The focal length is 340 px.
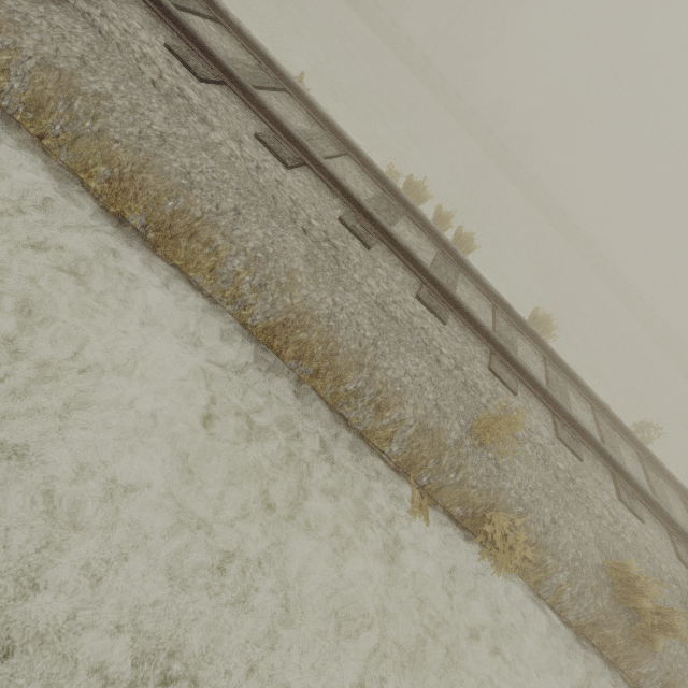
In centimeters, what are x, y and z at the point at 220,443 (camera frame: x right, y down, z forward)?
(-119, 96, 332)

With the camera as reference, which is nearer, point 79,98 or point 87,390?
point 87,390

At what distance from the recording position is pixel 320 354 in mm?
3525

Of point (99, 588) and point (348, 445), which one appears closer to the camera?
point (99, 588)

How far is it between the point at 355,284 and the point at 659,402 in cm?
2111

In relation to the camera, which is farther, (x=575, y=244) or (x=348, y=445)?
(x=575, y=244)

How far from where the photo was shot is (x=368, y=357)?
364 cm

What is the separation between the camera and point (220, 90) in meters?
4.33

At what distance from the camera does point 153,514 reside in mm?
2707

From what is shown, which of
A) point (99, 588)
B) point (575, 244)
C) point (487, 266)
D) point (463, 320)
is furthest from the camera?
point (575, 244)

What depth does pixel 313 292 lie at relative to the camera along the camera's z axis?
361cm

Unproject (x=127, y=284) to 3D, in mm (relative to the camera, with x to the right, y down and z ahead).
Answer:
(-2090, -576, 3318)

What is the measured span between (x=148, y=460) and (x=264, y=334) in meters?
1.49

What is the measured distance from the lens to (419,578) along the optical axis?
373 centimetres

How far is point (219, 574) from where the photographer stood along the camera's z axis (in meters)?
2.76

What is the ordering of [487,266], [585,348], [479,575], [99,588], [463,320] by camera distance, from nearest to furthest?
[99,588] → [479,575] → [463,320] → [487,266] → [585,348]

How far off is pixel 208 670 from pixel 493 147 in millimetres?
34841

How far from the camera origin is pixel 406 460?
3.71 metres

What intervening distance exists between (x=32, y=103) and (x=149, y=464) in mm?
3457

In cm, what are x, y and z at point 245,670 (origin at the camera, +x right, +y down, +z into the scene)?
(-73, 241, 254)

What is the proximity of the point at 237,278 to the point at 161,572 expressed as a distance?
251 cm
